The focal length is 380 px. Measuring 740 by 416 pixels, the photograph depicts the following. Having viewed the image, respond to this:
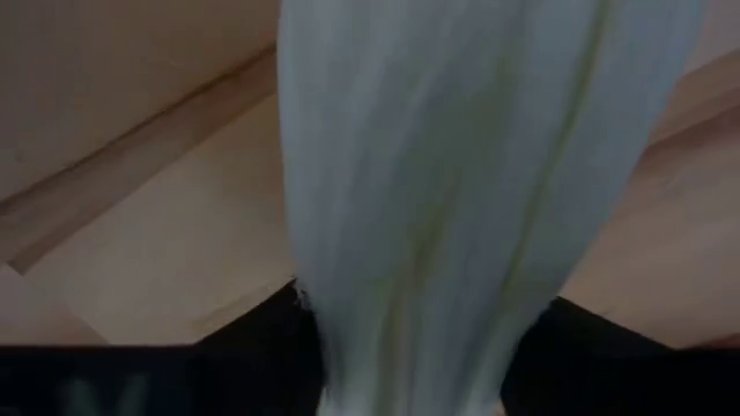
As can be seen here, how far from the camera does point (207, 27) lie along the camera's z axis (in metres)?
0.078

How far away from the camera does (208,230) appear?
10.2 centimetres

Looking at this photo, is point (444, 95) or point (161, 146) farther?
point (161, 146)

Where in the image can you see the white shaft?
(464, 173)

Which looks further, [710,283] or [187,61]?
[710,283]

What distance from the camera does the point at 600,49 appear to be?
0.068 m

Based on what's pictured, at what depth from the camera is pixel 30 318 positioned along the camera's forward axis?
0.389ft

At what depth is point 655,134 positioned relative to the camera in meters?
0.087

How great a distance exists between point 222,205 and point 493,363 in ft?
0.250

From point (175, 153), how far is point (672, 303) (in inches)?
5.78

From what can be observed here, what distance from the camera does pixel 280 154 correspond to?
3.58 inches

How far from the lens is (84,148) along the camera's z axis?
91 millimetres

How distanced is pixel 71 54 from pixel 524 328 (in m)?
0.113

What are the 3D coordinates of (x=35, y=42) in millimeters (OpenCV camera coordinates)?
(-72, -36, 80)

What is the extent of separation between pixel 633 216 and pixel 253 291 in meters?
0.108

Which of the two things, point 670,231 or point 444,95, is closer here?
point 444,95

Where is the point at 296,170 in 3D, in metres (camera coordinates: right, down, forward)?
(-0.016, -0.009, 0.080)

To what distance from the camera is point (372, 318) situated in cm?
7.9
